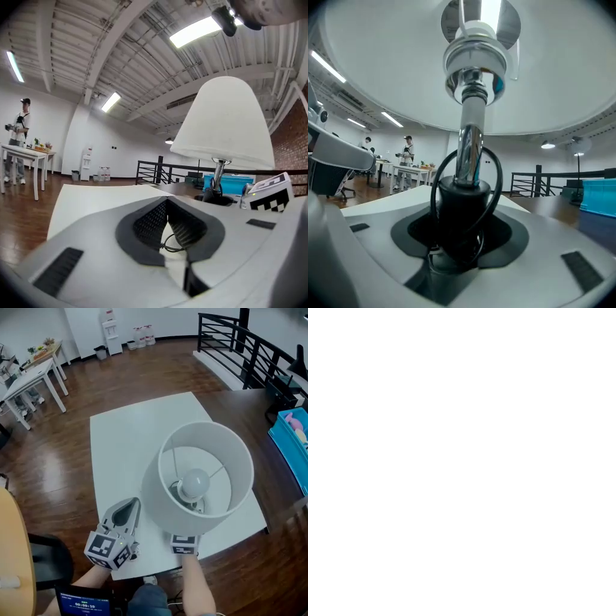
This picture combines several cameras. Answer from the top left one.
So is the point at [189, 83] further from the camera than 97cm, would you say?
Yes

depth from camera for the point at [129, 94]
Answer in centimetres. Digits only.
265

distance from camera to the point at [150, 158]? Answer in centimetres. Digits only.
511

For this image, determine the depth of the point at [108, 83]. Answer in centimetres. Digits only.
216

The point at [83, 140] or the point at [127, 84]: which one is nearer the camera?
point at [127, 84]

Let me know the depth of the point at [128, 118]. Answer in centimetres. Digits only.
396

How far is the point at [108, 83] away from the point at [189, 83]? Answer in centimetres. Digits only.
229

